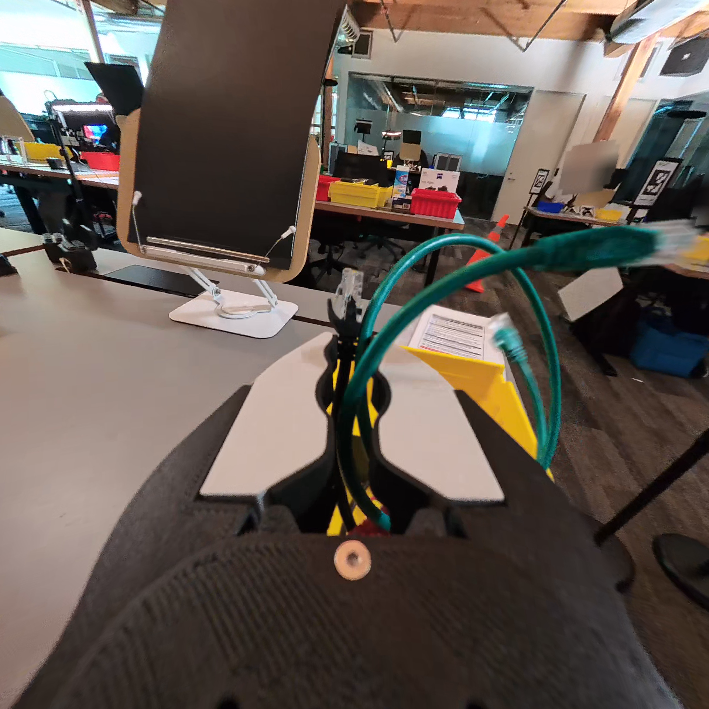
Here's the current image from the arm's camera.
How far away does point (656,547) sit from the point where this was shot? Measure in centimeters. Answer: 103.1 centimeters.
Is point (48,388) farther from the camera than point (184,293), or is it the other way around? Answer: Point (184,293).
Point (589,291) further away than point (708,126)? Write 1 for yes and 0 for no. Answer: 0
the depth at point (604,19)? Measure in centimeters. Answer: 457.1 centimeters.
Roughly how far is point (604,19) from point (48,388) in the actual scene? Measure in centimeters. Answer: 790.7 centimeters.
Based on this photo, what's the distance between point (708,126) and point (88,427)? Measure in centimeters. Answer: 731.9 centimeters.
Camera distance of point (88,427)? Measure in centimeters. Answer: 36.2 centimeters.
